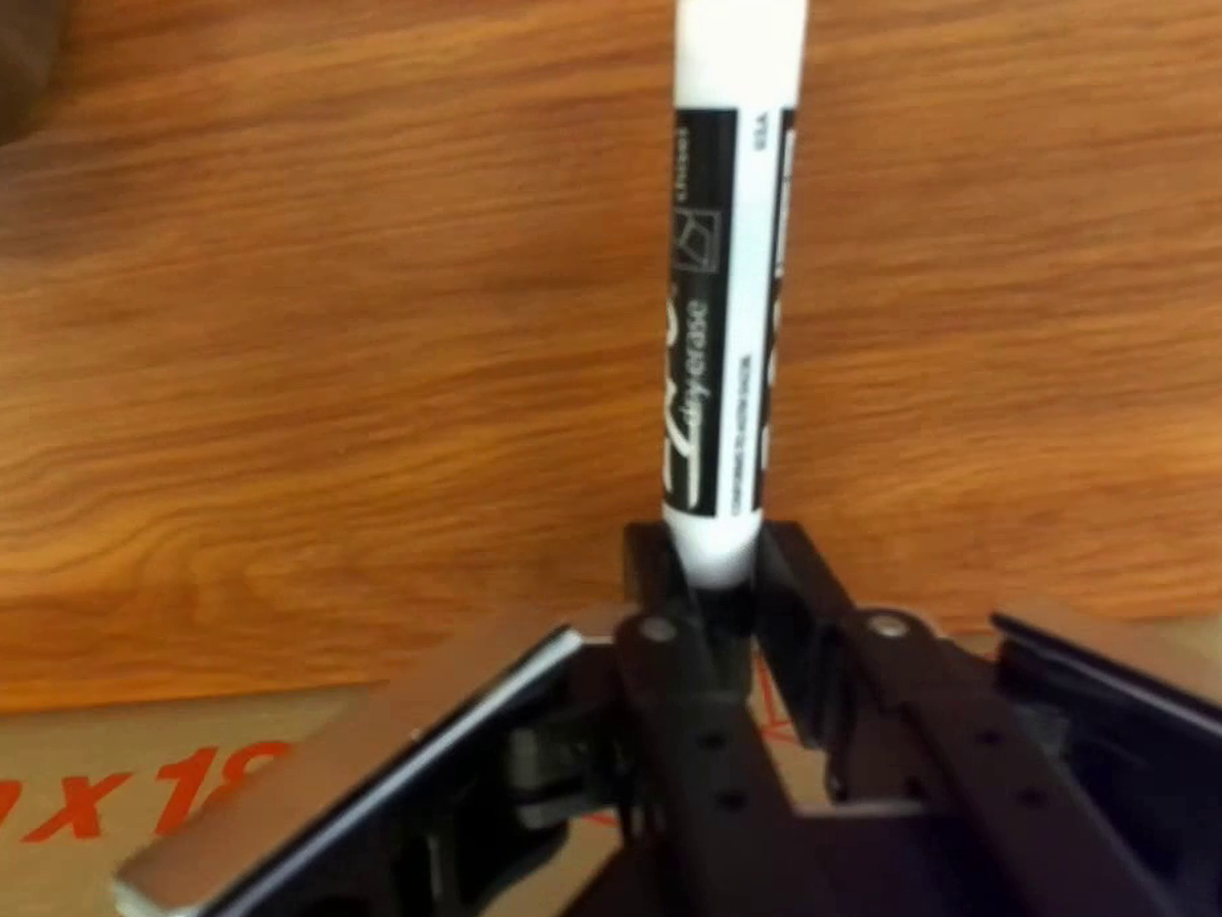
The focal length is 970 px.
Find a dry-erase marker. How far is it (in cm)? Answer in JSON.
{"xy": [730, 299], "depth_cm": 13.7}
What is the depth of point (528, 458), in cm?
24.6
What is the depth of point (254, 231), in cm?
22.3
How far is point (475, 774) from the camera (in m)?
0.100
